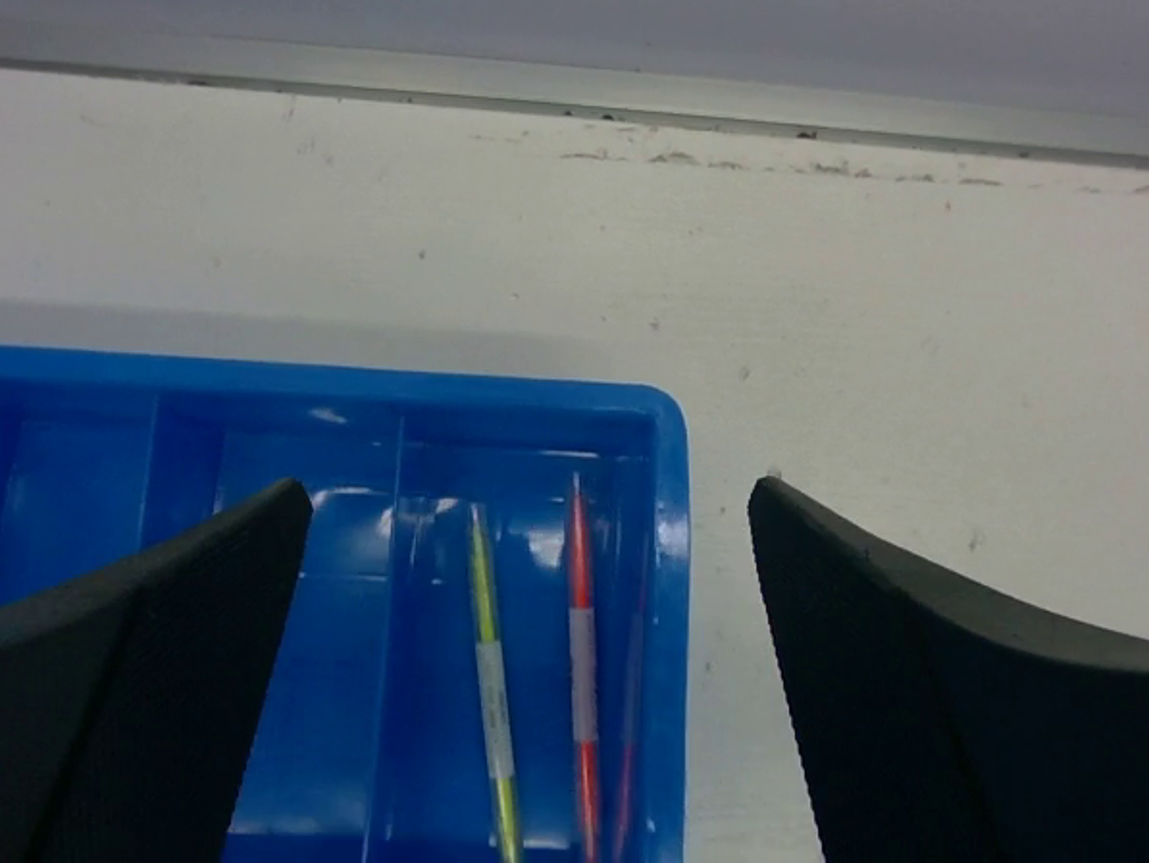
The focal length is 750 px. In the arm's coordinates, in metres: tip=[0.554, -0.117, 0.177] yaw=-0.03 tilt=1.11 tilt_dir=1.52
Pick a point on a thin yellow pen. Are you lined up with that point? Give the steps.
Thin yellow pen: at (493, 688)
Spot straight below the gripper: (520, 573)
Offset right in the image ≈ -0.010 m
Offset up in the image ≈ -0.043 m
Image right, in the arm's axes = (cos(yaw), sin(yaw)) = (cos(-0.03), sin(-0.03)) = (1.000, -0.030)
Image up, in the arm's axes = (-sin(yaw), cos(yaw)) = (0.030, 1.000)
Move = offset right * image right + offset up * image up = -0.010 * (1.000, -0.030) + (-0.043) * (0.030, 1.000) = (-0.011, -0.043) m
Goal = tip + move = (0.554, -0.117) + (-0.011, -0.043) = (0.543, -0.160) m
Distance to move = sqrt((-0.011)^2 + (-0.043)^2) = 0.044 m
Lined up (within 0.02 m)? 0.044 >= 0.02, so no
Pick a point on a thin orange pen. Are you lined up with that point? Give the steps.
Thin orange pen: at (578, 526)
Spot straight below the gripper: (520, 573)
Offset right in the image ≈ 0.023 m
Offset up in the image ≈ 0.018 m
Image right, in the arm's axes = (cos(yaw), sin(yaw)) = (cos(-0.03), sin(-0.03)) = (1.000, -0.030)
Image up, in the arm's axes = (-sin(yaw), cos(yaw)) = (0.030, 1.000)
Move = offset right * image right + offset up * image up = 0.023 * (1.000, -0.030) + 0.018 * (0.030, 1.000) = (0.024, 0.017) m
Goal = tip + move = (0.554, -0.117) + (0.024, 0.017) = (0.578, -0.100) m
Distance to move = sqrt(0.024^2 + 0.017^2) = 0.029 m
Lined up (within 0.02 m)? 0.029 >= 0.02, so no
